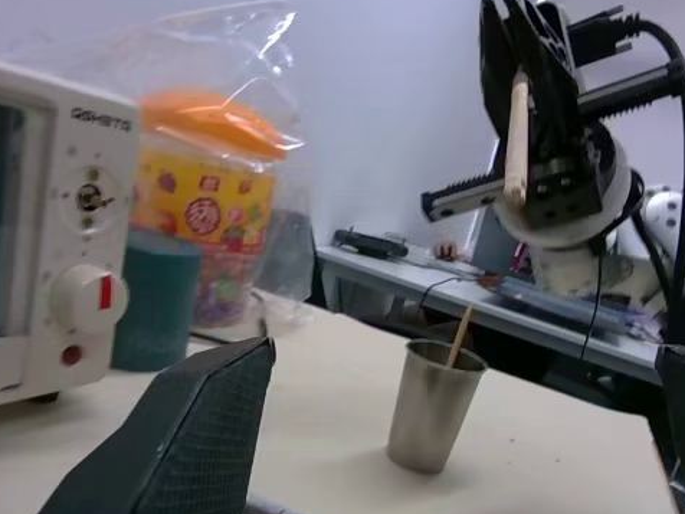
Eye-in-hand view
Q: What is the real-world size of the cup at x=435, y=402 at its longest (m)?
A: 0.094 meters or so.
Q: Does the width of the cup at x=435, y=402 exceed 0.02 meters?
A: yes
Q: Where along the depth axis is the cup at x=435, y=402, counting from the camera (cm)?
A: The cup at x=435, y=402 sits about 39.9 centimeters away.
